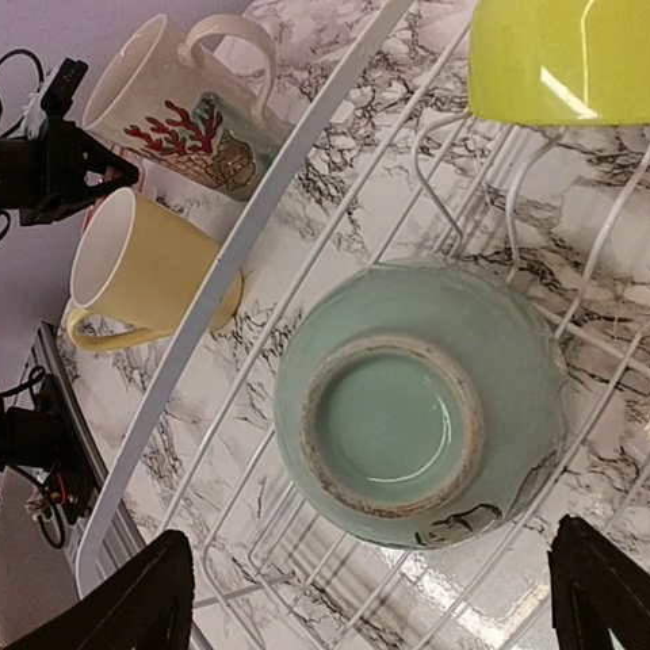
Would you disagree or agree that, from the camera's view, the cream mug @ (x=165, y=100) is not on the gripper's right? agree
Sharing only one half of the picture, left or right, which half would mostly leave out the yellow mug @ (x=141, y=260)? right
